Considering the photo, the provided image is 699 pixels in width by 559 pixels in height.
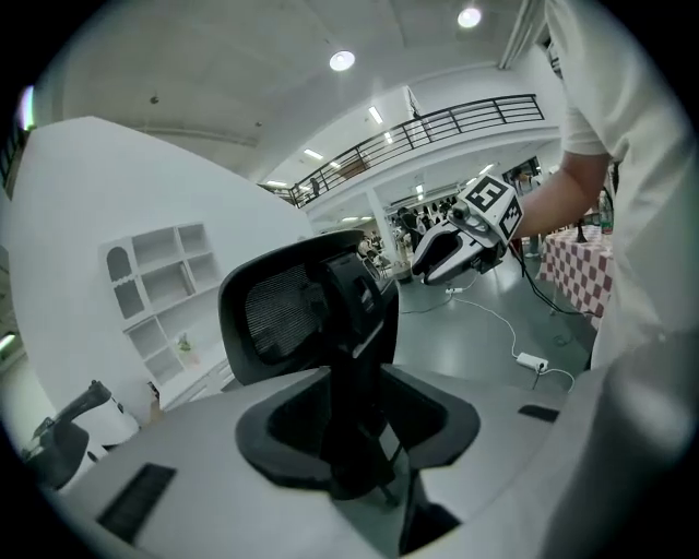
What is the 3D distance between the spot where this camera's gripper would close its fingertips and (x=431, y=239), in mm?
241

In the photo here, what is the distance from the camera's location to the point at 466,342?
1277 mm

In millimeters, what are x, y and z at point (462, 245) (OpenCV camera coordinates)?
(172, -54, 226)

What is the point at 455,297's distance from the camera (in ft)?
6.71

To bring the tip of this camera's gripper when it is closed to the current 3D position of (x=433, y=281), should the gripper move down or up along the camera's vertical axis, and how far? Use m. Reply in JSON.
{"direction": "up", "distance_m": 0.051}

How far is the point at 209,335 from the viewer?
1209 mm

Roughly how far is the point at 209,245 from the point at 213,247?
0.166 feet

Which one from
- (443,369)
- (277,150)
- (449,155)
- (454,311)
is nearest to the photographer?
(443,369)

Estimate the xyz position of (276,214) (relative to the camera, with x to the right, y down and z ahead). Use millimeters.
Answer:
(-1175, -1020, 2345)

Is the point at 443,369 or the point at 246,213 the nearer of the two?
the point at 443,369

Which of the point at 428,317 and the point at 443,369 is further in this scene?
the point at 428,317

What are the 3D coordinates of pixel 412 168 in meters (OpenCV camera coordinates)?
(1.473, -2.717, 3.443)

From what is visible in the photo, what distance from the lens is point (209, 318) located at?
1255mm

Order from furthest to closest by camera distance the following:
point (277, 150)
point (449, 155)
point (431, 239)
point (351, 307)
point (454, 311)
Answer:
point (277, 150) → point (449, 155) → point (454, 311) → point (431, 239) → point (351, 307)

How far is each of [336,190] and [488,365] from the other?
480.9 centimetres

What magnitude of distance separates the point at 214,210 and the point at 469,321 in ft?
9.90

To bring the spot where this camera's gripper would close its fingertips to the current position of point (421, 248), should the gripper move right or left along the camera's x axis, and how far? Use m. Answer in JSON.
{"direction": "right", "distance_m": 0.116}

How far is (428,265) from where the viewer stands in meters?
0.28

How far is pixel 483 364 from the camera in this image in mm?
993

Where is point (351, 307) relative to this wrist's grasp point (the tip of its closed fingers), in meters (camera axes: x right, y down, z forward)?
(-0.009, -0.018, 0.098)

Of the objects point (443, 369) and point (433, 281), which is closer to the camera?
point (433, 281)

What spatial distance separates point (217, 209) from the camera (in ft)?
4.81

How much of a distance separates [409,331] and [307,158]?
7.84 meters

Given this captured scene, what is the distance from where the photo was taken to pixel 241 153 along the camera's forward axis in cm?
452.7

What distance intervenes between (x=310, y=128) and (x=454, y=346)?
693.0 cm

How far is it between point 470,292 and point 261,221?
3.04 metres

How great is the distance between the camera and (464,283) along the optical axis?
227.0 centimetres
